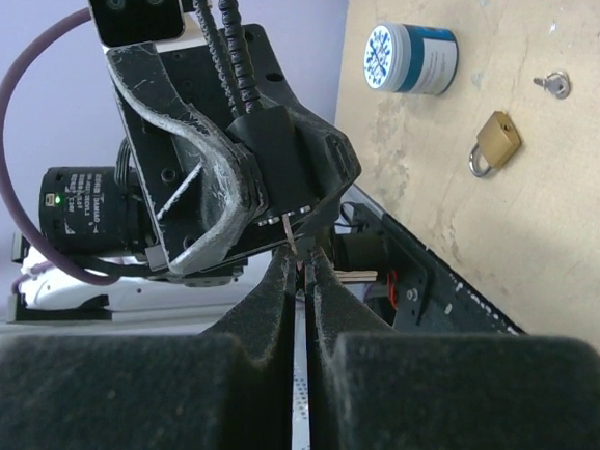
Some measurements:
Prompt: you're the gripper. is the brass padlock at x=497, y=139 less than 200 mm from your fingertips?
Response: No.

